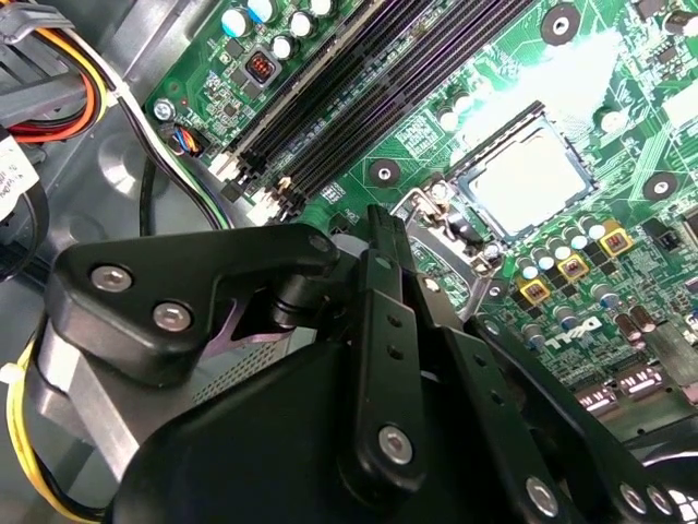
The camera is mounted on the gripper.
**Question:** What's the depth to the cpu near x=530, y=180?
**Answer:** I'd estimate 16.2 cm.

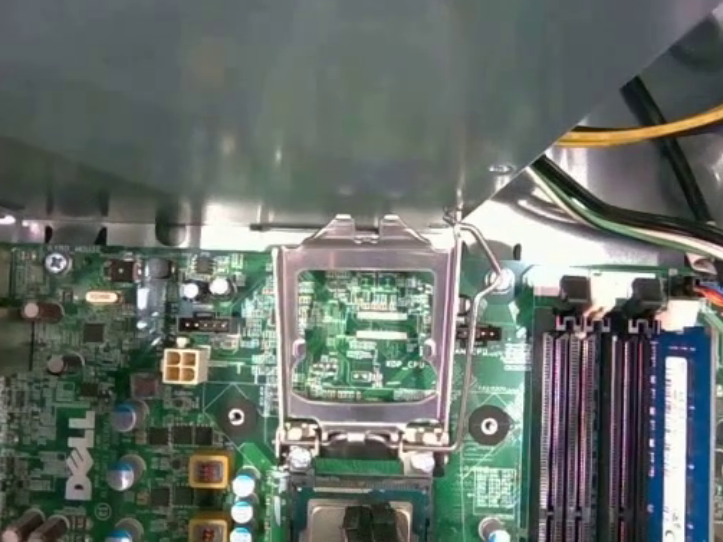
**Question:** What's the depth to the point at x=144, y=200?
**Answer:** I'd estimate 14.6 cm.

